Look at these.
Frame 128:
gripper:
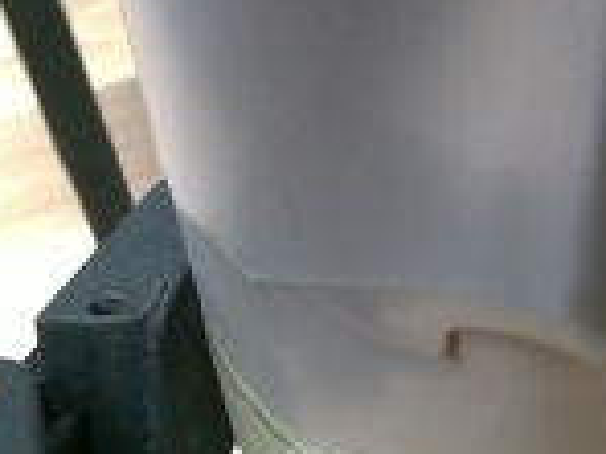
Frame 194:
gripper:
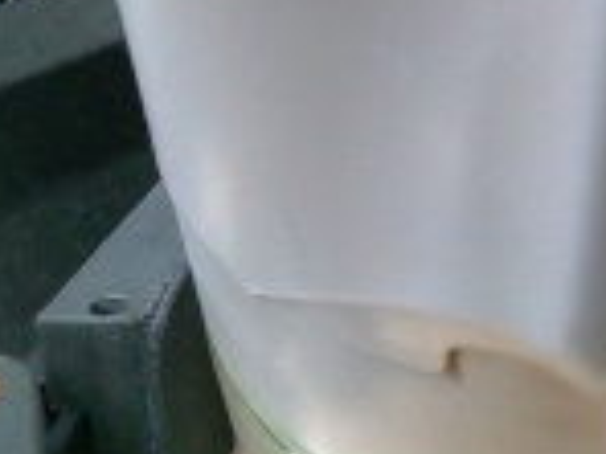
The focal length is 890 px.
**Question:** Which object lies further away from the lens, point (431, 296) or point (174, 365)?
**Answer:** Point (174, 365).

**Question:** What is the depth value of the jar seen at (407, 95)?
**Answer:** 2.0 in.

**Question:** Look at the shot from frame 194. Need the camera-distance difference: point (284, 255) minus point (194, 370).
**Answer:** -0.9 in.

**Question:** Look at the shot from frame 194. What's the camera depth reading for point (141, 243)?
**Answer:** 3.6 in.

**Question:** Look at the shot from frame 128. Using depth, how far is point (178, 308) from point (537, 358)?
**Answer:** 1.5 in.

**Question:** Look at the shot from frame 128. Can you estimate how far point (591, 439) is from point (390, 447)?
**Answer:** 0.6 in.

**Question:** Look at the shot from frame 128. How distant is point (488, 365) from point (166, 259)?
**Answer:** 1.5 in.

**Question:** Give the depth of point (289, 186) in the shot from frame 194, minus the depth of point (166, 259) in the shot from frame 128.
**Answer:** -1.1 in.

